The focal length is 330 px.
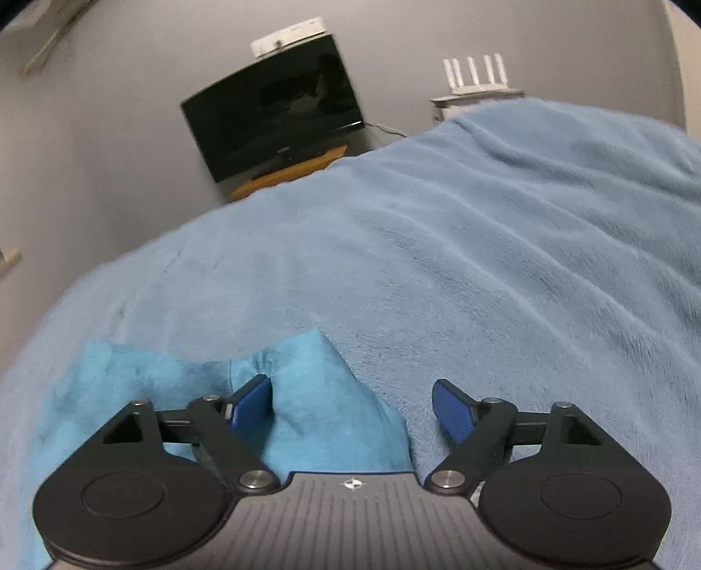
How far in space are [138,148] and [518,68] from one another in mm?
2562

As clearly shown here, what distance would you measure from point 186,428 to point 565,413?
4.30 inches

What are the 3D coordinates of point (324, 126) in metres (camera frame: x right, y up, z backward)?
(-0.178, 0.972, -1.594)

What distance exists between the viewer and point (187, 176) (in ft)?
6.153

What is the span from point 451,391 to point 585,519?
0.235ft

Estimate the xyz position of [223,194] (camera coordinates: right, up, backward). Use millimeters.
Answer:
(-894, 733, -1960)

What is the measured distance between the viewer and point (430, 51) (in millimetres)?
1408

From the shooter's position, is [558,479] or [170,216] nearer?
[558,479]

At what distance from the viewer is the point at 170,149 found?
1.754 metres

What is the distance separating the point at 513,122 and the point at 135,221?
8.589ft

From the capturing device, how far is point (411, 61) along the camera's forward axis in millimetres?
1455

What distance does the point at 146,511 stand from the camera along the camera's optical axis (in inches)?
1.55

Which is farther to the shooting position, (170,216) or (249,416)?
(170,216)

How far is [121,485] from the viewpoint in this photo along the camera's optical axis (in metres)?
0.044

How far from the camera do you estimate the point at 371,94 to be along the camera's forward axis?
62.40 inches

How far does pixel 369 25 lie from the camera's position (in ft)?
4.339

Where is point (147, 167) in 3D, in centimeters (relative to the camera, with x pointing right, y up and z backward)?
(-149.1, 96.8, -181.4)

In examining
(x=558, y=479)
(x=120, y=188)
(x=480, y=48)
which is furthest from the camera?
(x=120, y=188)

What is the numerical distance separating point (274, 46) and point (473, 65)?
116.5 centimetres

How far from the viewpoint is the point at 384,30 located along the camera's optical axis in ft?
4.409

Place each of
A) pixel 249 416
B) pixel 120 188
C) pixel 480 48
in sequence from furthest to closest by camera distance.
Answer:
pixel 120 188 > pixel 480 48 > pixel 249 416

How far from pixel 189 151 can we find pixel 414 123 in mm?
1445
